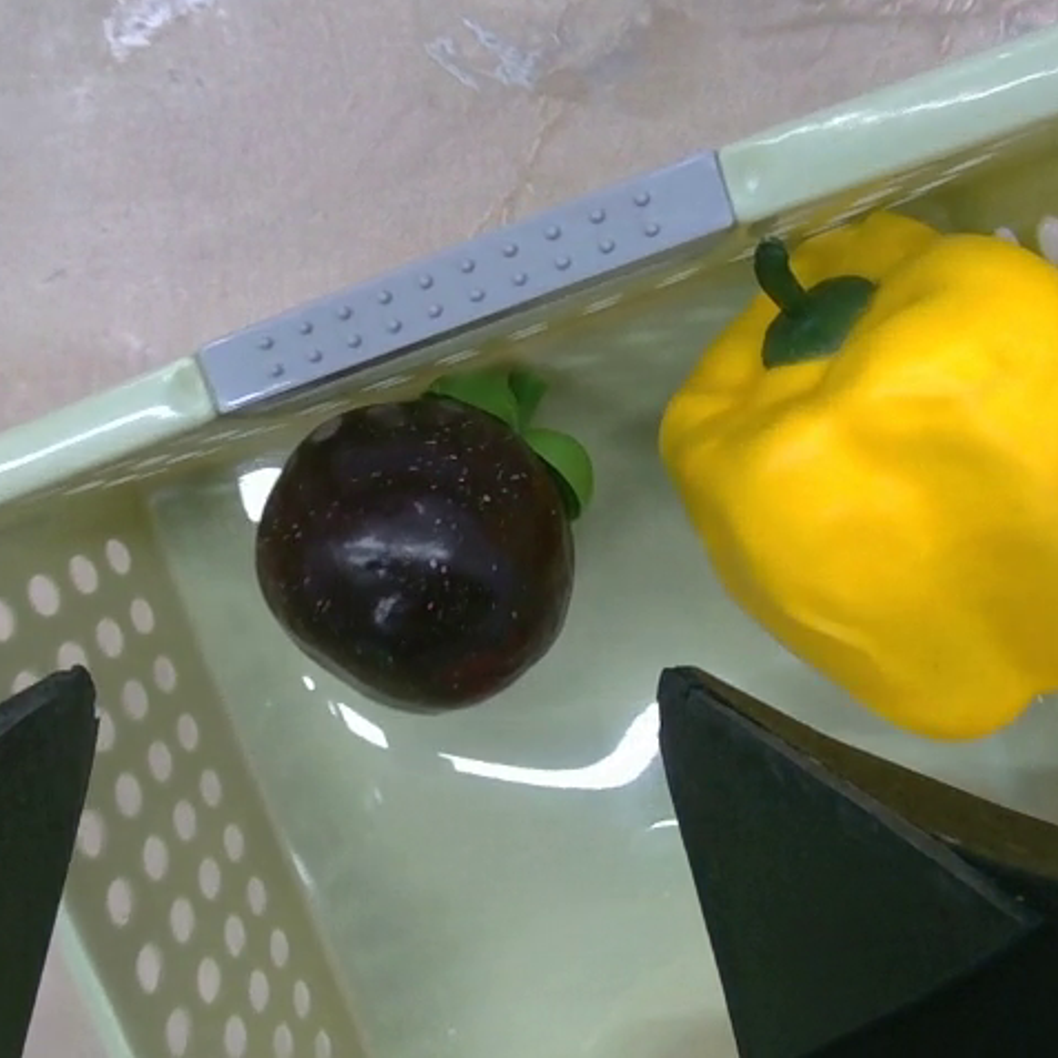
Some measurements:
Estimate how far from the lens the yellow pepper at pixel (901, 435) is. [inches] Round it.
About 6 inches

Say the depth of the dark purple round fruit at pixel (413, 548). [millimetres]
About 170 millimetres

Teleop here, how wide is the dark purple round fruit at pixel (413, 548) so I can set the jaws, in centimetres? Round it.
About 6 centimetres

